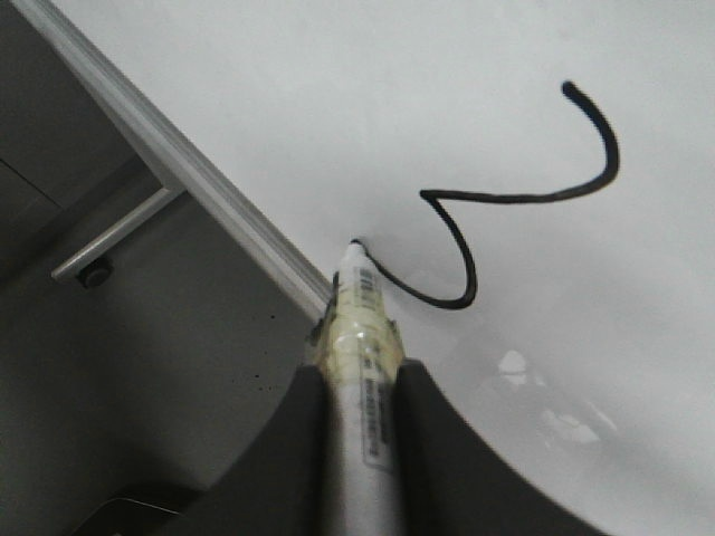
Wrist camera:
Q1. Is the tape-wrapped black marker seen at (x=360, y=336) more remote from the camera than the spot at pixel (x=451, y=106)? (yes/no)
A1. No

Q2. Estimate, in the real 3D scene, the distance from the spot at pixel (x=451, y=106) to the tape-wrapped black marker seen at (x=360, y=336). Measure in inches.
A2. 2.7in

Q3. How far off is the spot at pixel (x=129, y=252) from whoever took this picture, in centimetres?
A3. 115.7cm

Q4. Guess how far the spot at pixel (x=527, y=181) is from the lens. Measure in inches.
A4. 5.6in

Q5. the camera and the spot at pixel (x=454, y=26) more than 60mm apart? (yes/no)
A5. Yes

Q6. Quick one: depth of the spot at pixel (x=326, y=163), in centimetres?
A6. 18.8cm

